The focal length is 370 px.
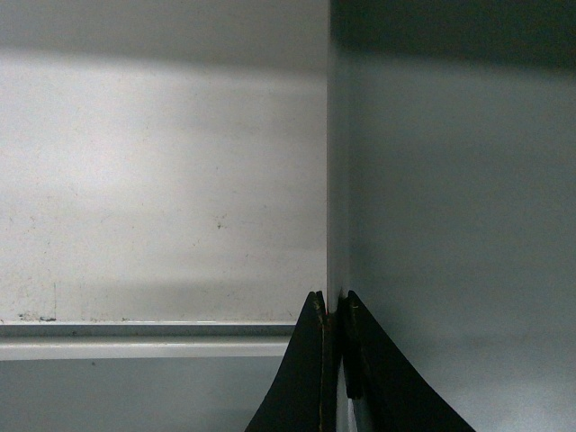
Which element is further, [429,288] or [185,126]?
[185,126]

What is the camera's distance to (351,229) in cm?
12.4

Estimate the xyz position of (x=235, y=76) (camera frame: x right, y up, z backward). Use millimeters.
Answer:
(-32, 78, -190)

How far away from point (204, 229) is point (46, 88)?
106 mm

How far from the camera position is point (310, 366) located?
0.07 m

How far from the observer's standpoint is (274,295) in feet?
0.56

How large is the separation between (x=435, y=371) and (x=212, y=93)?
0.531 feet

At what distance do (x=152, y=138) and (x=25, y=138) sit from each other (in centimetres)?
5.7

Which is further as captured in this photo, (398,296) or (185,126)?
(185,126)

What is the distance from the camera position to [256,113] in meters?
0.19

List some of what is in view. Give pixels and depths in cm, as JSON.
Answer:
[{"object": "tray", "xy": [449, 226], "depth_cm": 11.4}]

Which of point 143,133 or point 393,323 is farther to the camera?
point 143,133

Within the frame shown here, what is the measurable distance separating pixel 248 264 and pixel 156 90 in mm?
101

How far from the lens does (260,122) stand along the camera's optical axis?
188 millimetres

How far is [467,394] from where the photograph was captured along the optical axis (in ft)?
0.33

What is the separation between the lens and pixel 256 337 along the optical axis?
16.9 cm

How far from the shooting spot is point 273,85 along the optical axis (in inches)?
7.55

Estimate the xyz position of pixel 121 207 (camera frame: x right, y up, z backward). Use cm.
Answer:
(-8.4, 0.8, -17.5)
